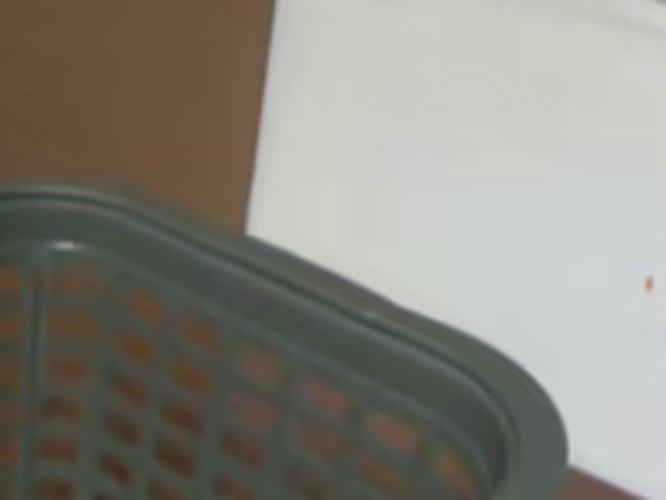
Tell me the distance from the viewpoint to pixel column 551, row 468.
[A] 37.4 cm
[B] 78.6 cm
[A]
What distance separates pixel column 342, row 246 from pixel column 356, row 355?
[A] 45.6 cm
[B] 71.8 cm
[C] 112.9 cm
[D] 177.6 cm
[A]
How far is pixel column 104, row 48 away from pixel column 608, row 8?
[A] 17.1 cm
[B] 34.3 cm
[B]
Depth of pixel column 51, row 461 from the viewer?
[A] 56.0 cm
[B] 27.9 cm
[A]
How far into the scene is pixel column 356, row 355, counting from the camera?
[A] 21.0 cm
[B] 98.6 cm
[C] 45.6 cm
[C]
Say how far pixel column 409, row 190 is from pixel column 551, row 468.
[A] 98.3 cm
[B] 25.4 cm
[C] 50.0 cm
[C]
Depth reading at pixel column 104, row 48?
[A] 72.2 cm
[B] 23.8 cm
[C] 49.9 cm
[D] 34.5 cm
[A]
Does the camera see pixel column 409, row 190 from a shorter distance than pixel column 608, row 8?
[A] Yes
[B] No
[B]
